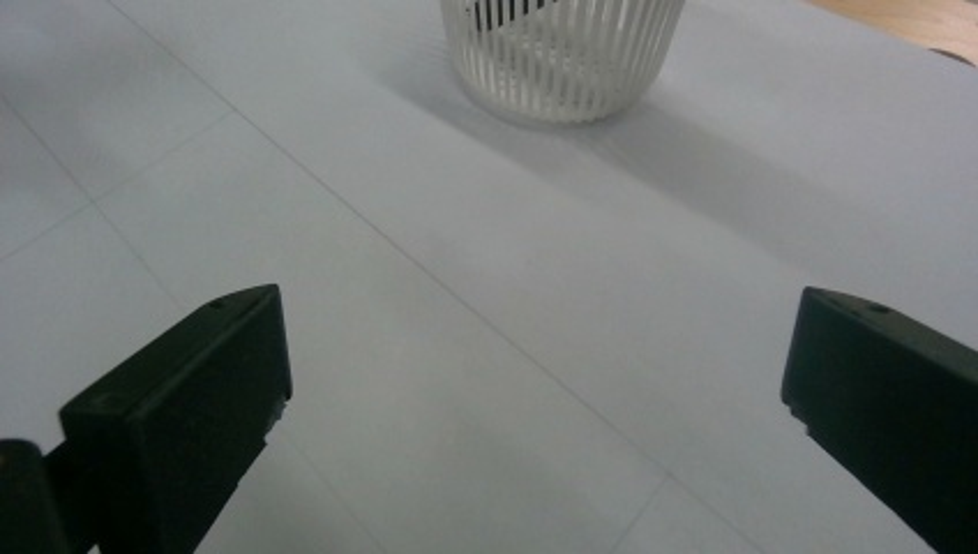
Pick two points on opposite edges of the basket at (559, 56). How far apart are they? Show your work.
True span ≈ 11.6 cm
Edge pixels: (450, 63), (663, 63)
Apparent span = 663 - 450 = 213 px
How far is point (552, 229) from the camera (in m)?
0.25
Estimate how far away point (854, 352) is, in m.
0.08
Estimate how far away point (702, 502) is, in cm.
18.4
